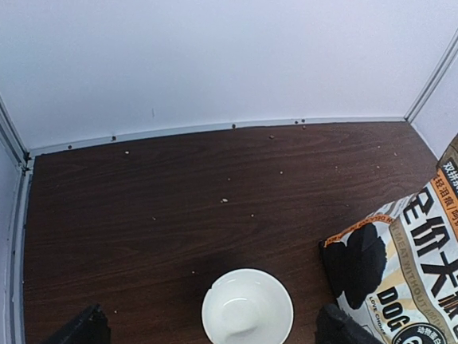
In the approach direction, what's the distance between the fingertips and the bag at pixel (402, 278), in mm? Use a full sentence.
Moving straight along its axis, the tool tip reaches the level of the bag at pixel (402, 278) after 102 millimetres.
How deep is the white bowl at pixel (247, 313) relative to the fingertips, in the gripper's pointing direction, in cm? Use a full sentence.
The approach depth from the fingertips to the white bowl at pixel (247, 313) is about 17.7 centimetres.
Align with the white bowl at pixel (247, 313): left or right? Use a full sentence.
To line up with the white bowl at pixel (247, 313), the gripper must shift right.
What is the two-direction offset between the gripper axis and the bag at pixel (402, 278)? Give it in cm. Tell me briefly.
Move the gripper 20.5 centimetres right and 9.9 centimetres down.
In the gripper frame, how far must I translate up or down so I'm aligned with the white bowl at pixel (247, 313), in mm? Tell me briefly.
Go 221 millimetres down.
